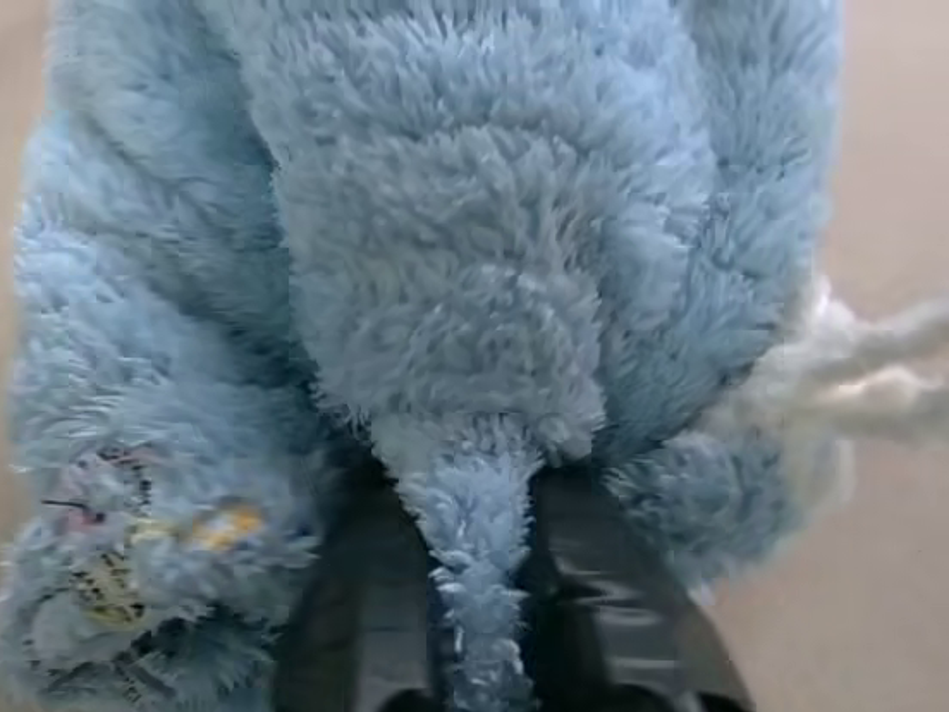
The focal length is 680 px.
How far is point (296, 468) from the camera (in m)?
0.075
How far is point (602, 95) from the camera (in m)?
0.064
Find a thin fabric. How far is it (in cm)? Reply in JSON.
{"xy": [473, 241], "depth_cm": 6.4}
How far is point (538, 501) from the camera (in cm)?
7.1
